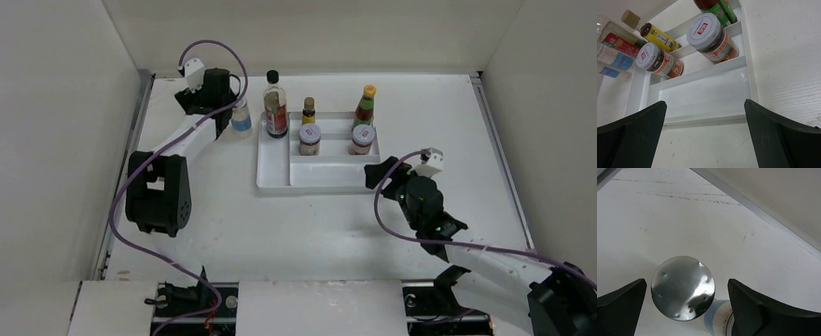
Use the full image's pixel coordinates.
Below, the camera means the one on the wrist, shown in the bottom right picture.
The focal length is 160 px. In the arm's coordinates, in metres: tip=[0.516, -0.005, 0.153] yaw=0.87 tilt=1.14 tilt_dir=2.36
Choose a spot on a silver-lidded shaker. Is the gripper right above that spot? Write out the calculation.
Silver-lidded shaker: pixel (683, 288)
Where the gripper would land: (686, 282)
Error right in the image ≈ -0.005 m
Error up in the image ≈ -0.007 m
Image right, in the arm's axes = (cos(yaw), sin(yaw)) = (cos(0.87), sin(0.87)) = (0.645, 0.764)
Image up, in the arm's axes = (-sin(yaw), cos(yaw)) = (-0.764, 0.645)
Move = error right × image right + error up × image up = -0.005 × (0.645, 0.764) + (-0.007) × (-0.764, 0.645) = (0.002, -0.008) m
New position = tip + move = (0.516, -0.005) + (0.002, -0.008) = (0.518, -0.013) m
Length of the move = √(0.002² + (-0.008)²) = 0.008 m
Lined up (within 0.02 m)? 0.008 < 0.02, so yes
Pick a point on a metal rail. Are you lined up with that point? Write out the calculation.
Metal rail: pixel (757, 207)
Where the gripper would land: (686, 282)
Error right in the image ≈ 0.181 m
Error up in the image ≈ 0.192 m
Image right, in the arm's axes = (cos(yaw), sin(yaw)) = (cos(0.87), sin(0.87)) = (0.645, 0.764)
Image up, in the arm's axes = (-sin(yaw), cos(yaw)) = (-0.764, 0.645)
Move = error right × image right + error up × image up = 0.181 × (0.645, 0.764) + 0.192 × (-0.764, 0.645) = (-0.030, 0.262) m
New position = tip + move = (0.516, -0.005) + (-0.030, 0.262) = (0.486, 0.257) m
Length of the move = √((-0.030)² + 0.262²) = 0.264 m
Lined up (within 0.02 m)? 0.264 ≥ 0.02, so no
